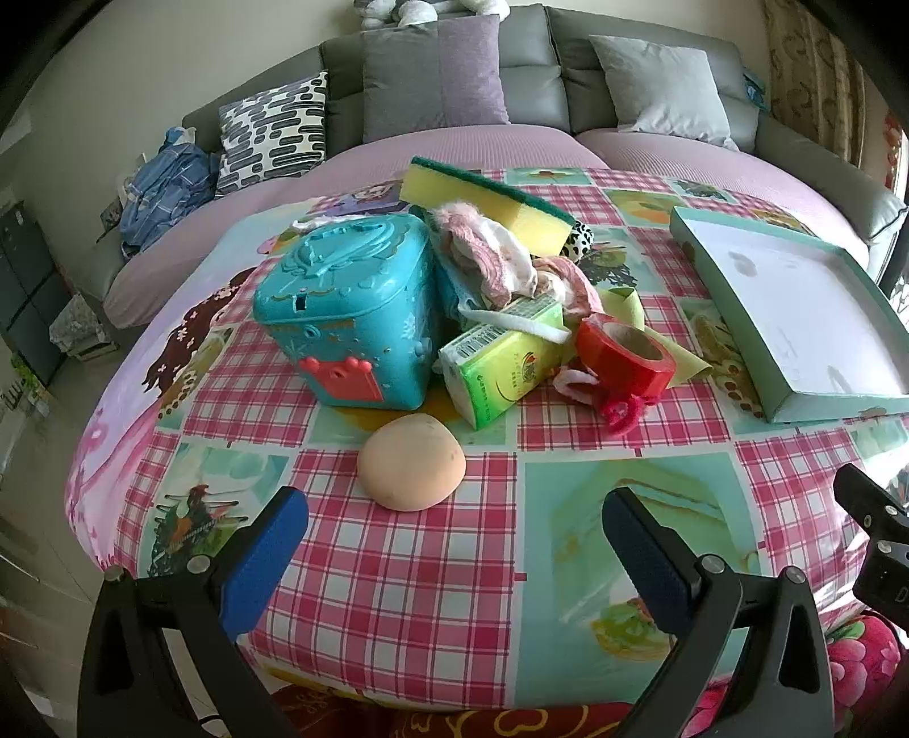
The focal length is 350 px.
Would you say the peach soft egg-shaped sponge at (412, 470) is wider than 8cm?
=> No.
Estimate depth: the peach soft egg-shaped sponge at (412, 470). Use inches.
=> 5.9
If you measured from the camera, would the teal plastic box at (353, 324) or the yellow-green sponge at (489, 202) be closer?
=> teal plastic box
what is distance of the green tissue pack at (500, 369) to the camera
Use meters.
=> 0.156
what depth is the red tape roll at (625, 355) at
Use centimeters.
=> 14.1
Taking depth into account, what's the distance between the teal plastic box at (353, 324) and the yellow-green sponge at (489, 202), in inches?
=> 3.7
